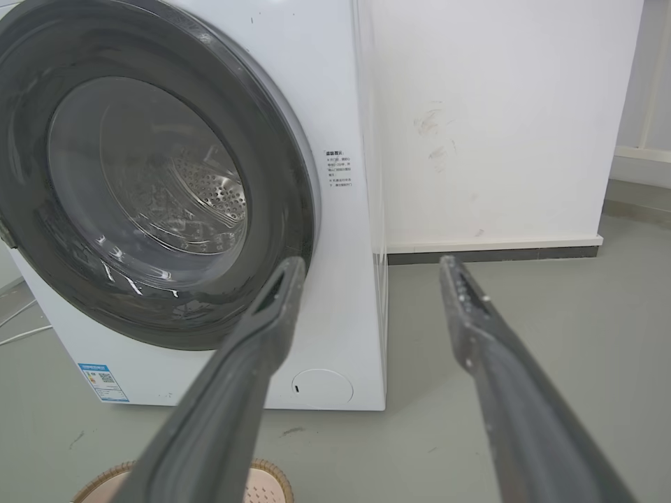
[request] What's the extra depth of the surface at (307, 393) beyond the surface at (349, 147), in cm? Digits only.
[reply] 23.7
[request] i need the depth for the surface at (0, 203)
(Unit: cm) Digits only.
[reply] 52.8
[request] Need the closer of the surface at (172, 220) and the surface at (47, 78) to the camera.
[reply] surface at (47, 78)
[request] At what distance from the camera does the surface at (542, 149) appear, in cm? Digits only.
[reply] 92.5
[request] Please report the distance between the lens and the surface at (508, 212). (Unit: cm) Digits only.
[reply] 104.0
